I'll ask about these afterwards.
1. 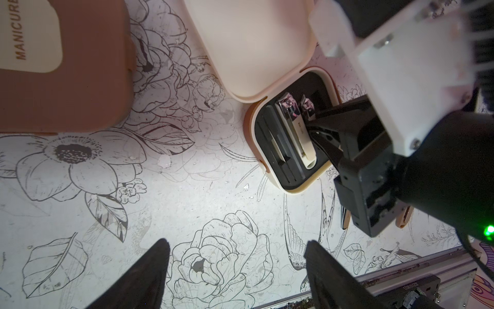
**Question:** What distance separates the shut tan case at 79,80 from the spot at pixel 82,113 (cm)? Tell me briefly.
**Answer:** Around 2.0 centimeters, point to point.

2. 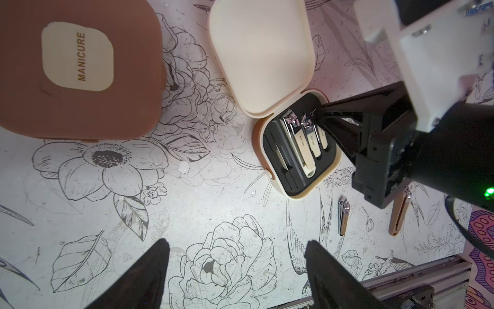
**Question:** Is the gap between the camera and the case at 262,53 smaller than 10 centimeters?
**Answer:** no

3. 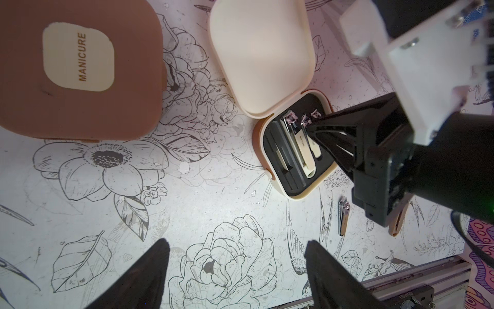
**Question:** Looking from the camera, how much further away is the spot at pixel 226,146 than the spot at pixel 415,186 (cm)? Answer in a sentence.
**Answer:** It's 7.8 centimeters deeper.

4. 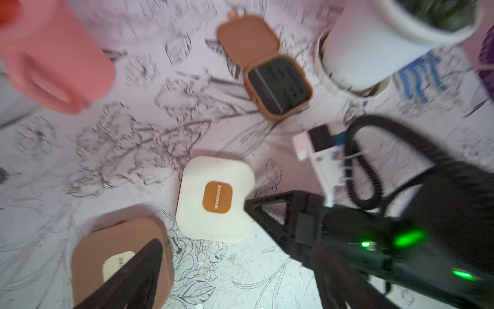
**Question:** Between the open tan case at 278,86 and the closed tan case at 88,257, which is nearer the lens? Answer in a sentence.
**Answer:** The closed tan case is the nearer one.

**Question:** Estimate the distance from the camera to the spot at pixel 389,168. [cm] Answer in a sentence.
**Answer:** The camera is 32.2 centimeters from the spot at pixel 389,168.

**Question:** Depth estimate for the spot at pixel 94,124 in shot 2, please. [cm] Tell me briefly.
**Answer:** Estimated at 13.1 centimeters.

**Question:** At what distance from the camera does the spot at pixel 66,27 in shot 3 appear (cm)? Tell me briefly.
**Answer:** Estimated at 11.8 centimeters.

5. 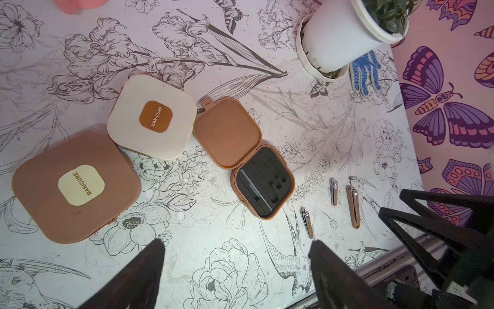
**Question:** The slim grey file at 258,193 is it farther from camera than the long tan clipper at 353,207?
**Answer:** no

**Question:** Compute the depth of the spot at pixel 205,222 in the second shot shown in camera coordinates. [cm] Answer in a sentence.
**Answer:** The camera is 19.5 centimeters from the spot at pixel 205,222 in the second shot shown.

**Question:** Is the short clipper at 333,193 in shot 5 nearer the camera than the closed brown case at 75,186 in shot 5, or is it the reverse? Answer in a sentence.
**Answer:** The nearer one is the closed brown case.

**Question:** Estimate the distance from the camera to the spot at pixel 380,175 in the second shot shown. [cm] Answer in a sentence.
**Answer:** I'd estimate 12.0 centimeters.

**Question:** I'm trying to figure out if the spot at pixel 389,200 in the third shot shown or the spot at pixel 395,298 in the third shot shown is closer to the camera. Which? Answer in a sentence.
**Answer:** That's the spot at pixel 389,200 in the third shot shown.

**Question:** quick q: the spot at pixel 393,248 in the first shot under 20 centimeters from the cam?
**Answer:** no

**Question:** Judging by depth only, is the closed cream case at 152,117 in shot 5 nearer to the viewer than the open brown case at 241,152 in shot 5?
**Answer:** yes

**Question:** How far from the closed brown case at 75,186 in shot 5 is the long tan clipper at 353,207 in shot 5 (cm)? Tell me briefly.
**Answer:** Just about 50.4 centimeters.

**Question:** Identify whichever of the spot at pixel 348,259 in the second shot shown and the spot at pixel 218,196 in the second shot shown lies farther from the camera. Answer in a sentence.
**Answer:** I'd go with the spot at pixel 348,259 in the second shot shown.

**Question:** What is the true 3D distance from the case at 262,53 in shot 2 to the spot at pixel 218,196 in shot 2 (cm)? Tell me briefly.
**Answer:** 16.0 centimeters

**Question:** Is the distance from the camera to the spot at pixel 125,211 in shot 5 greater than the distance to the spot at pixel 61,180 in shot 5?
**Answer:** yes

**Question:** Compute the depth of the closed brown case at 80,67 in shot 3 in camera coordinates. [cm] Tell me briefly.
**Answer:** Roughly 12.4 centimeters from the viewpoint.

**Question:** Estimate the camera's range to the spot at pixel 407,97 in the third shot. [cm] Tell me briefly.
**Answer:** Roughly 9.9 centimeters from the viewpoint.

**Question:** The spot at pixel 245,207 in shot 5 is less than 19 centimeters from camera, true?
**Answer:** no

